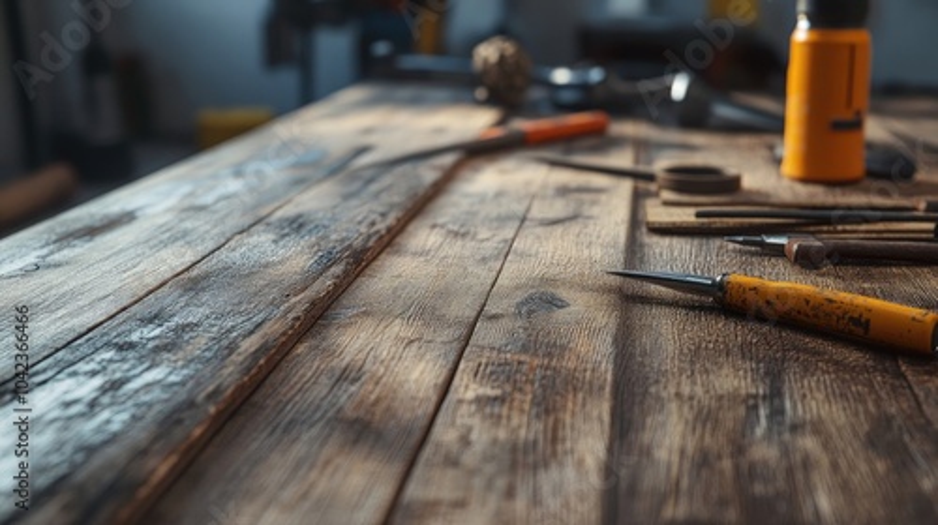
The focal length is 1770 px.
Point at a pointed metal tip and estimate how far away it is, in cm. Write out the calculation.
Location: (676, 282)
Edge pixels: (608, 272), (721, 291)
Size in pixels = √((721 - 608)² + (291 - 272)²) = 115 px
True size ≈ 6.5 cm
Distance = focal length × true size / size in pixels = 1770 × 6.5 / 115 = 100.0 cm
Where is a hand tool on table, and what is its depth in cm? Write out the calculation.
Location: (516, 135)
Edge pixels: (357, 167), (608, 119)
Size in pixels = √((608 - 357)² + (167 - 119)²) = 256 px
True size ≈ 21.4 cm
Distance = focal length × true size / size in pixels = 1770 × 21.4 / 256 = 148.0 cm
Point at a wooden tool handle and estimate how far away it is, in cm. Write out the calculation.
Location: (556, 128)
Edge pixels: (483, 137), (608, 122)
Size in pixels = √((608 - 483)² + (137 - 122)²) = 126 px
True size ≈ 10.7 cm
Distance = focal length × true size / size in pixels = 1770 × 10.7 / 126 = 150.3 cm
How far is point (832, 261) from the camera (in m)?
1.077
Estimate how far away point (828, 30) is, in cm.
123.6
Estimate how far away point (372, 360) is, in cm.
93.9
